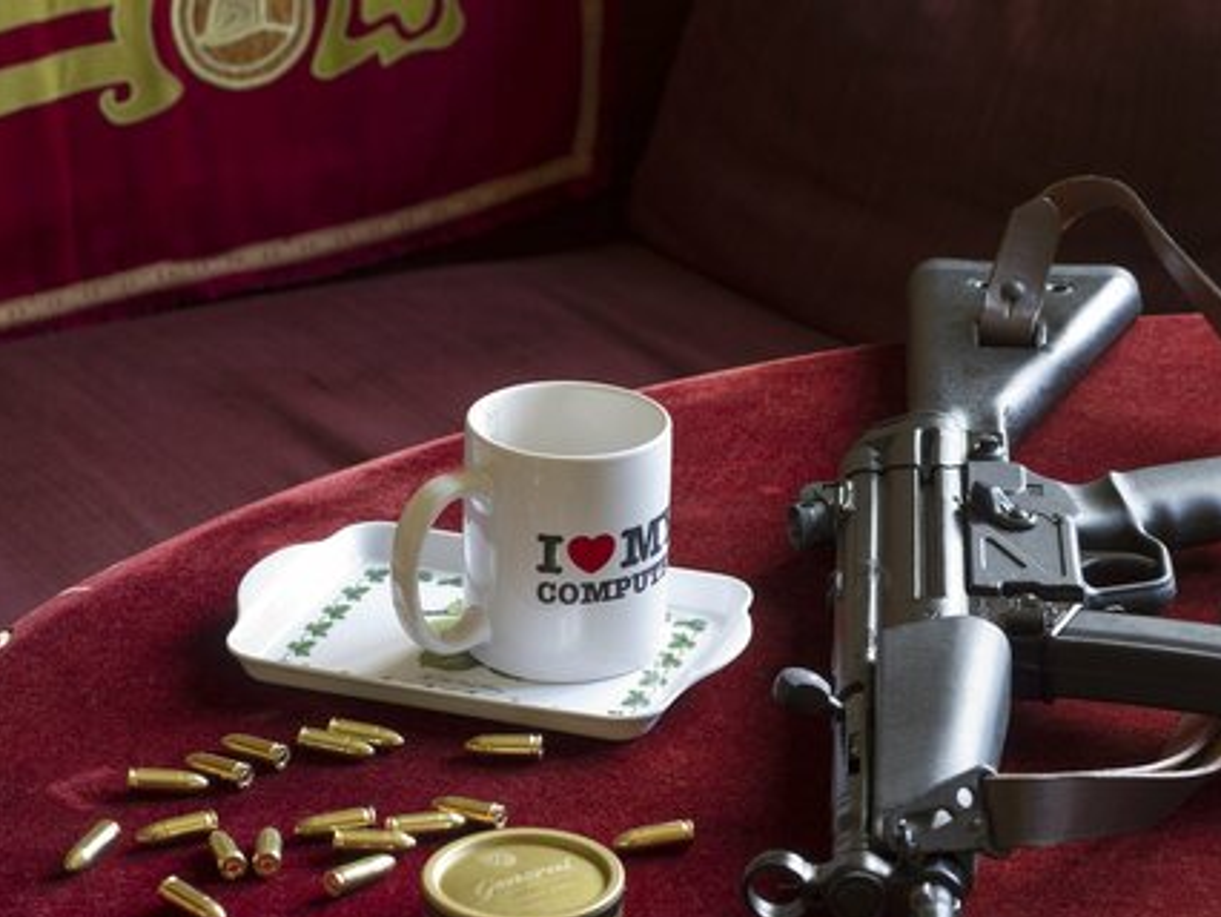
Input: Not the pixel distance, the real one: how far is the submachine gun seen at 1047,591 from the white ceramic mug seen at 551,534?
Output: 0.19 m
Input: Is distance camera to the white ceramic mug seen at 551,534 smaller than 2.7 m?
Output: Yep
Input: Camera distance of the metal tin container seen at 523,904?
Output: 1.26 m
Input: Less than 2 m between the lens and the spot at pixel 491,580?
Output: Yep
